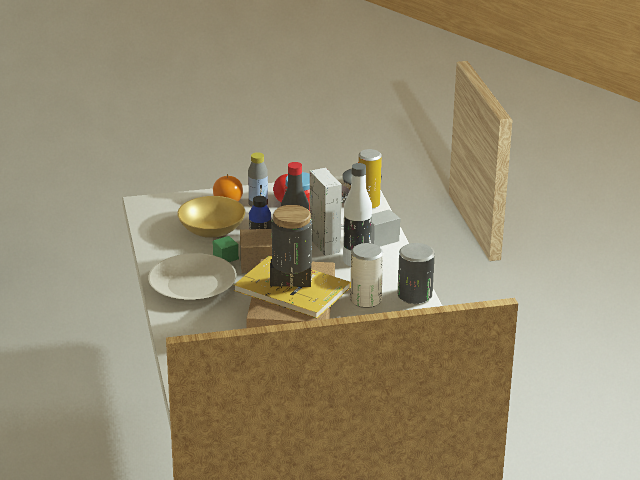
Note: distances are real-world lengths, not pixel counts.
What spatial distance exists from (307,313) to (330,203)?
333 millimetres

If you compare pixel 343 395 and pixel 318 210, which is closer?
pixel 343 395

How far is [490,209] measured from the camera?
184.20 inches

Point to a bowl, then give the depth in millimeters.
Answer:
(211,215), 3390 millimeters

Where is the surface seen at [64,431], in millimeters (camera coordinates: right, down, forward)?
(-684, 513, 3972)

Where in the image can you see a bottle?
(356, 213)

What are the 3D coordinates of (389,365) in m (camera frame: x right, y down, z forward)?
(0.124, 0.223, 2.637)

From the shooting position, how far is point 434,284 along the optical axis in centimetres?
462.7

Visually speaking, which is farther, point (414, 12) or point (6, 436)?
point (414, 12)

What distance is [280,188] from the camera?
3421 millimetres

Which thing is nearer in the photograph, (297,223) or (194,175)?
(297,223)

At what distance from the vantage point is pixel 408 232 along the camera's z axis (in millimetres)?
4906

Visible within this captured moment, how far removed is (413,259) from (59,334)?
1660mm

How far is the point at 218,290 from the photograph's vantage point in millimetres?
3114

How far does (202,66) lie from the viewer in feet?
19.894

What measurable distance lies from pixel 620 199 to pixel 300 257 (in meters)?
2.416

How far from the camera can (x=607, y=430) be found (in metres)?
3.994

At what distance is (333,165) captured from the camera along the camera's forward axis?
531.6 centimetres

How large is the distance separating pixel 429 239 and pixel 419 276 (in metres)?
1.822
